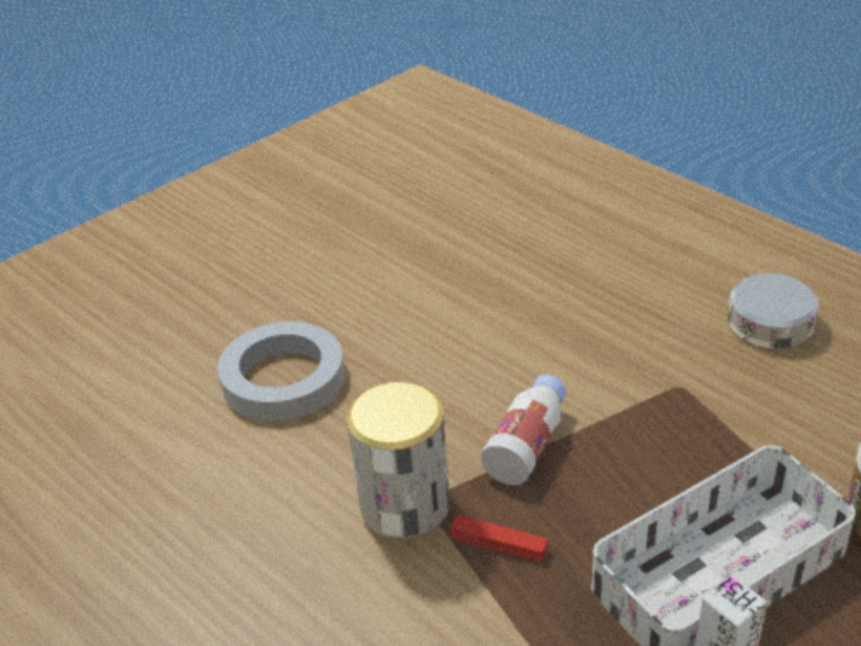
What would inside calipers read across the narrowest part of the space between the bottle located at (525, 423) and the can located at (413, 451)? 3 cm
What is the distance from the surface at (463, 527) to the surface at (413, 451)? 9 cm
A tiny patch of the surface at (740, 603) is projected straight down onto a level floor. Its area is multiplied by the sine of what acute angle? 90 deg
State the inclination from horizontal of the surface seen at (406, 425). 0 deg
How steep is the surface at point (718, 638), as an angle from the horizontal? 90 deg
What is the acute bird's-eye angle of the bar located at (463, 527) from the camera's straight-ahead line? 64 deg
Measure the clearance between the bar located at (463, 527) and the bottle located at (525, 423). 5 cm
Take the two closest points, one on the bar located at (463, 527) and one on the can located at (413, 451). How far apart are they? 1 cm
